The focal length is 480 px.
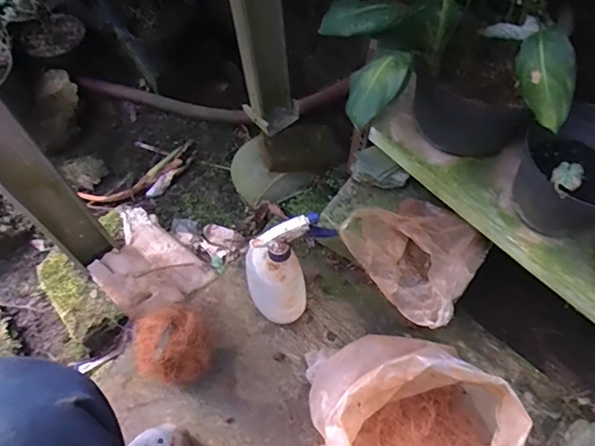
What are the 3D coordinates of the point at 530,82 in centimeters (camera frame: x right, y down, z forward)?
(27.5, -16.6, 57.2)

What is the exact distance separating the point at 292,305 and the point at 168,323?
18.4cm

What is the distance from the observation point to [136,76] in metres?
1.242

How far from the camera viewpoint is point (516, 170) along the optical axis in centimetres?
73.4

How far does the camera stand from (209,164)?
105.8 cm

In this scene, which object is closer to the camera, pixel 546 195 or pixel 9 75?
pixel 546 195

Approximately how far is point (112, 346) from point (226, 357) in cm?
20.9

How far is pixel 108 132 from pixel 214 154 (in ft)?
0.872

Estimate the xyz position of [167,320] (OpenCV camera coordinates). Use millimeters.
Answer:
(-189, 142, 706)

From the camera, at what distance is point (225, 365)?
0.757m

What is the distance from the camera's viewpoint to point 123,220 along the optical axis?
900 millimetres

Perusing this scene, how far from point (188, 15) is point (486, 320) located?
3.101 feet

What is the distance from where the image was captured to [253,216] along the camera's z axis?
38.10 inches

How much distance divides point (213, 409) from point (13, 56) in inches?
31.69

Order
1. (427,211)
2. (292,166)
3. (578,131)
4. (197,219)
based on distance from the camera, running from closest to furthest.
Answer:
(578,131) → (427,211) → (292,166) → (197,219)

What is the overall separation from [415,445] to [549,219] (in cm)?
38.5

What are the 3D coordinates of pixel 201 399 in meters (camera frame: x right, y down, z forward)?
(-0.144, 0.263, 0.722)

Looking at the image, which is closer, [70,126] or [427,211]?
[427,211]

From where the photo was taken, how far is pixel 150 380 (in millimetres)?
732

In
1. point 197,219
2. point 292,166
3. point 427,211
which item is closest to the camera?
point 427,211

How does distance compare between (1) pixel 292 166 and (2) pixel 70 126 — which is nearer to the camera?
(1) pixel 292 166

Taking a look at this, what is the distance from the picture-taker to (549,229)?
2.334ft

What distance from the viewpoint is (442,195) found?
0.749 m
